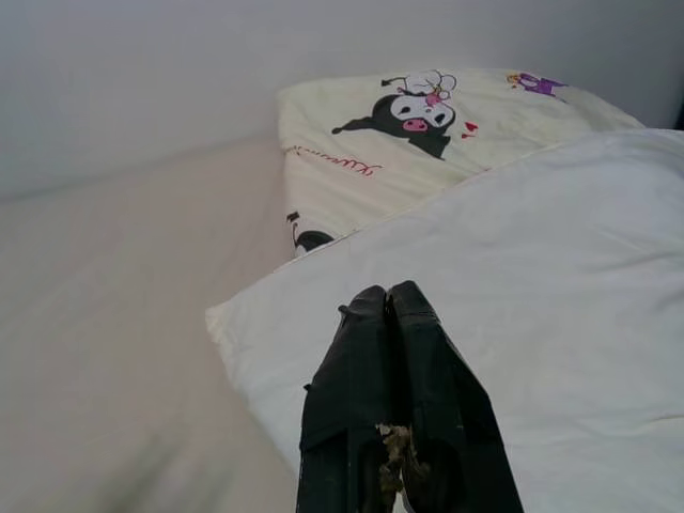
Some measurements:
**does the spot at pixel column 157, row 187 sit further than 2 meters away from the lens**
no

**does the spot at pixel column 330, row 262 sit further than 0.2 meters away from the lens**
yes

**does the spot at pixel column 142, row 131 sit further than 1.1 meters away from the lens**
no

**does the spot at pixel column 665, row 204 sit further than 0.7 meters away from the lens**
no

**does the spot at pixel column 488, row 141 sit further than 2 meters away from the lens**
no

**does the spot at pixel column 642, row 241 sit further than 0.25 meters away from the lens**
yes

